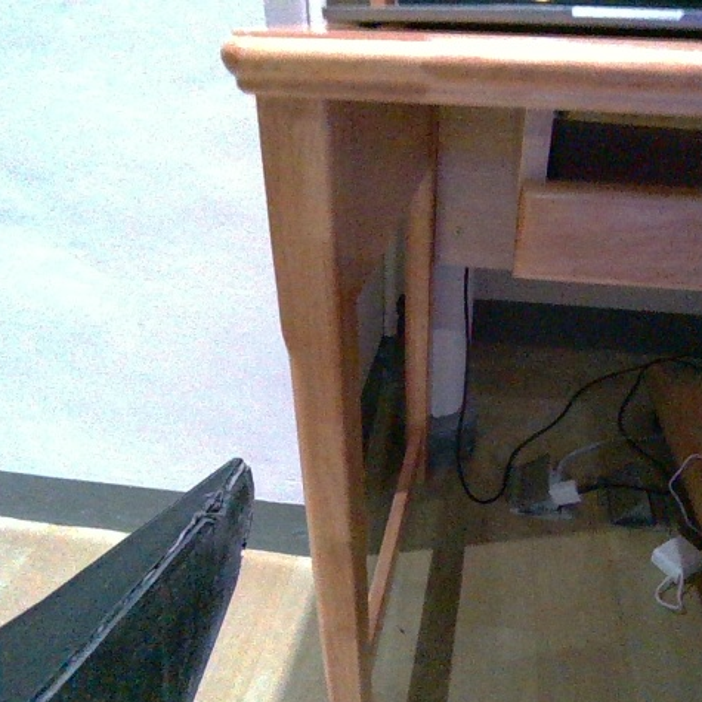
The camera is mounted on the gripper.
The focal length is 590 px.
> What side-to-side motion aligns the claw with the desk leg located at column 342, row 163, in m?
From here, 0.058 m to the left.
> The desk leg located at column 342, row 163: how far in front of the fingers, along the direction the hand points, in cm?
Approximately 25.8 cm.
